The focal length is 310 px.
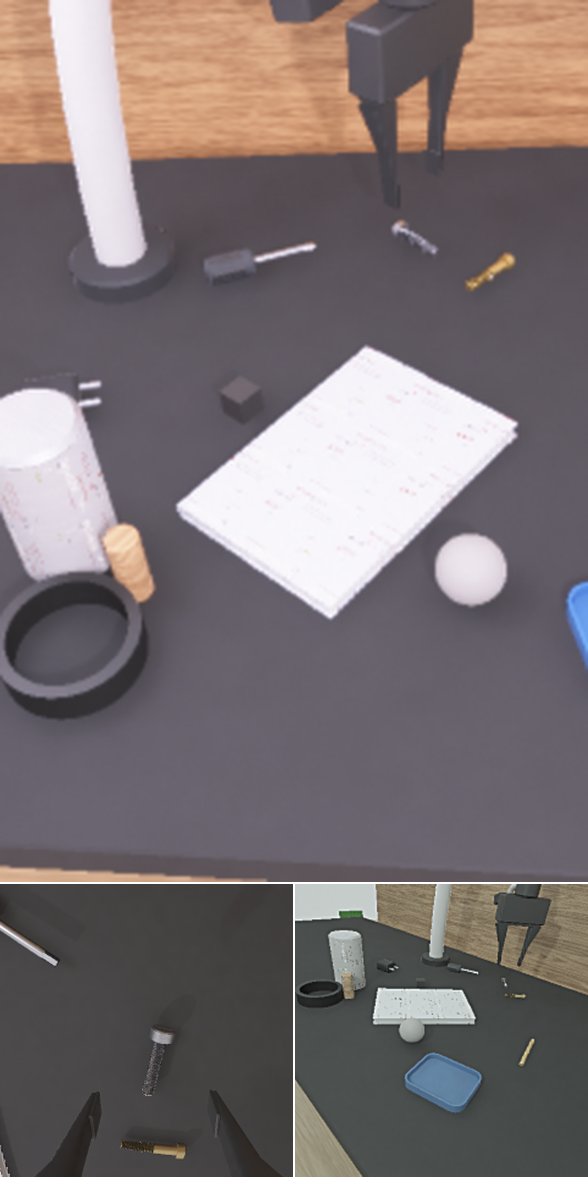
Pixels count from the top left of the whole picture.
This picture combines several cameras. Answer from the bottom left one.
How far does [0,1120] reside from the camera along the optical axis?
0.23 metres

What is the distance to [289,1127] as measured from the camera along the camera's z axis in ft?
0.74

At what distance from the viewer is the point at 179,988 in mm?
190

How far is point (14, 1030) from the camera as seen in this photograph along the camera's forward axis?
204mm

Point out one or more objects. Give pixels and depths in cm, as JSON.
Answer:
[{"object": "bolt", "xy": [160, 1038], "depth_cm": 18.6}]

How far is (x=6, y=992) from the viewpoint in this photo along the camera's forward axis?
0.639ft

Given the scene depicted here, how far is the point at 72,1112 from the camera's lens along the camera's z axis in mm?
224
